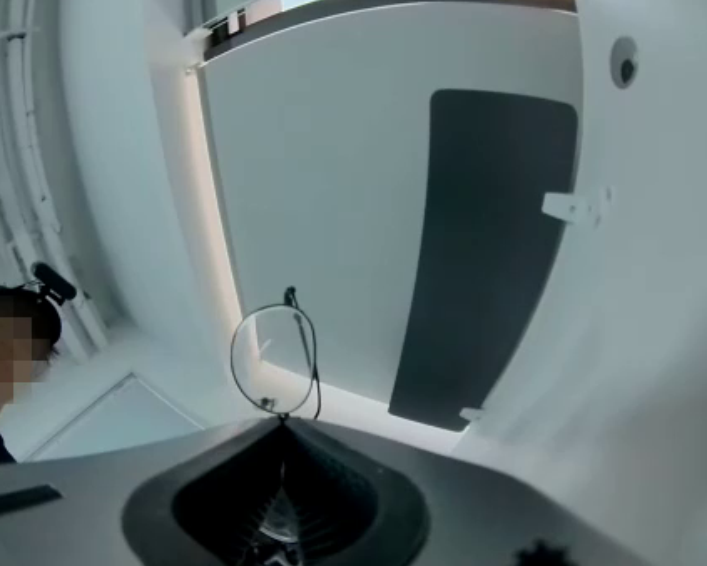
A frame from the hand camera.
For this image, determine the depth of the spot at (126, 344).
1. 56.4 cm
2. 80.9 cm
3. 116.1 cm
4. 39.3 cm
3
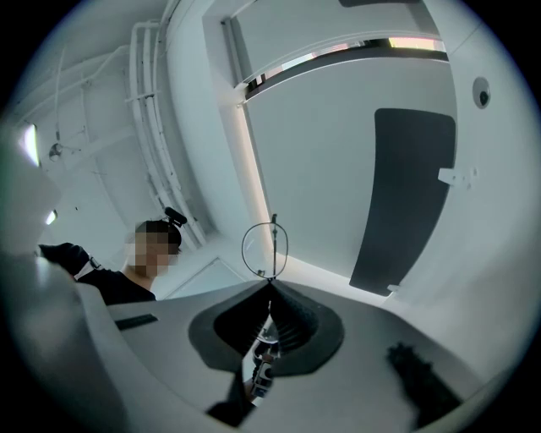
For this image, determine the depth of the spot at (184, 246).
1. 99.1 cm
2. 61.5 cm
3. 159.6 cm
3
